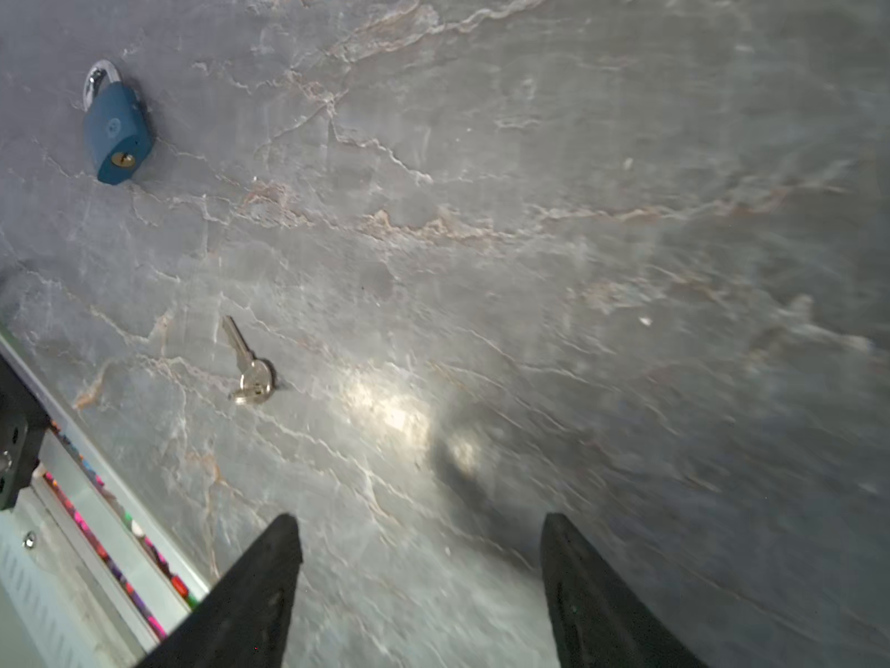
Using the small silver key as the anchor, say whether the small blue padlock is right or left of it in the image.
a: left
b: right
a
For moving the small silver key to the small blue padlock, state the direction in the image: up or down.
a: down
b: up
b
